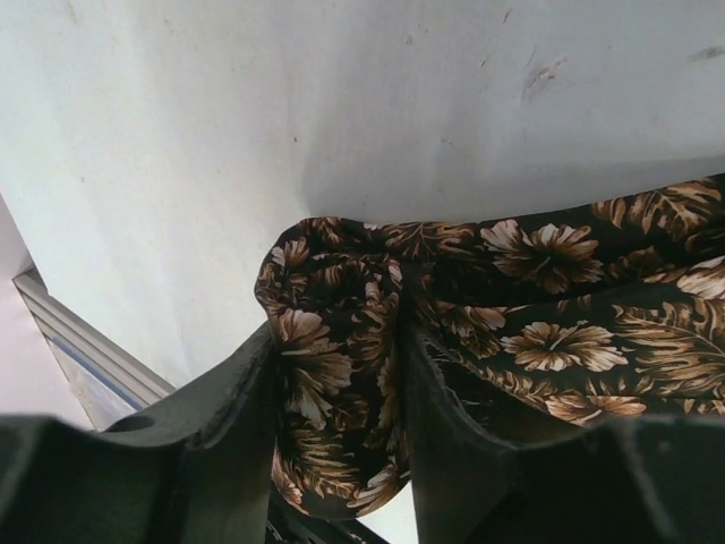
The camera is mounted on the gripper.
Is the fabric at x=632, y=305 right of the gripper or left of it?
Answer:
Right, judging by the image.
